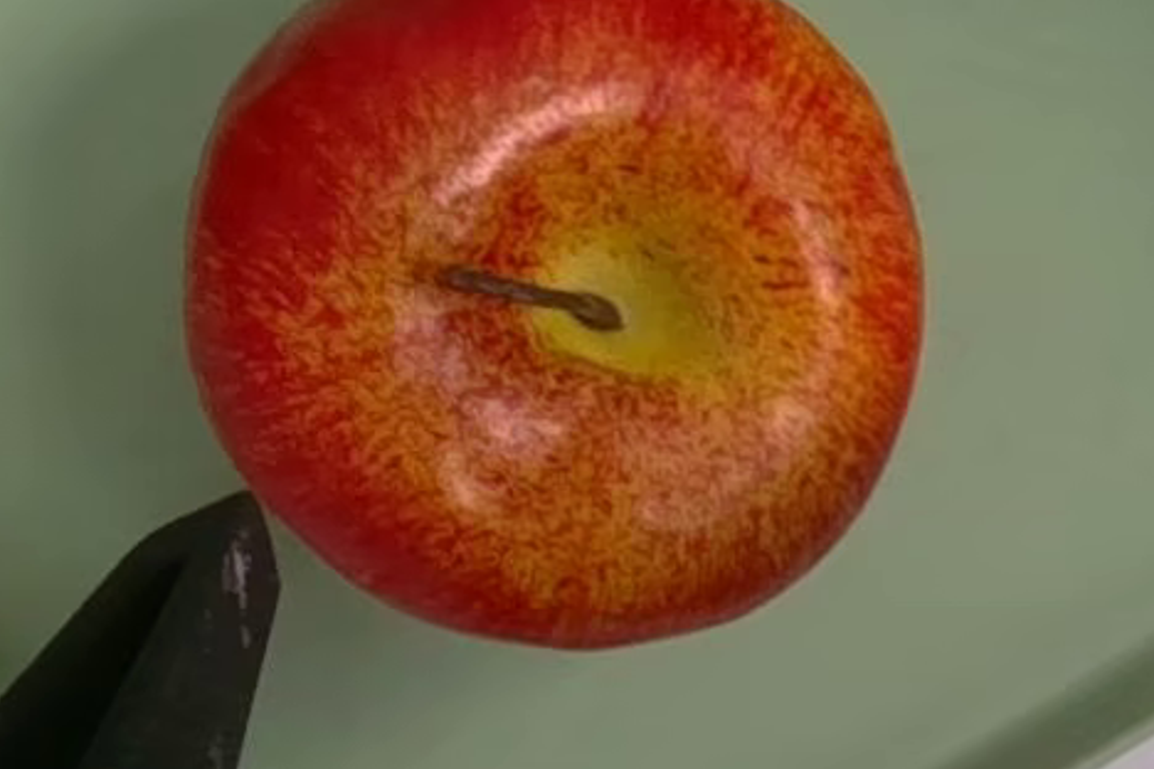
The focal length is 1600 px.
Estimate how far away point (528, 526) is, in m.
0.154
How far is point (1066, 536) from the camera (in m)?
0.237
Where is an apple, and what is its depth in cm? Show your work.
Position in the image: (558, 252)
Edges: (186, 283), (920, 283)
Size in pixels = 920 - 186 = 734 px
True size ≈ 7.2 cm
Distance from the camera = focal length · true size / size in pixels = 1600 · 7.2 / 734 = 15.7 cm
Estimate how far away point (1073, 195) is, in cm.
22.9
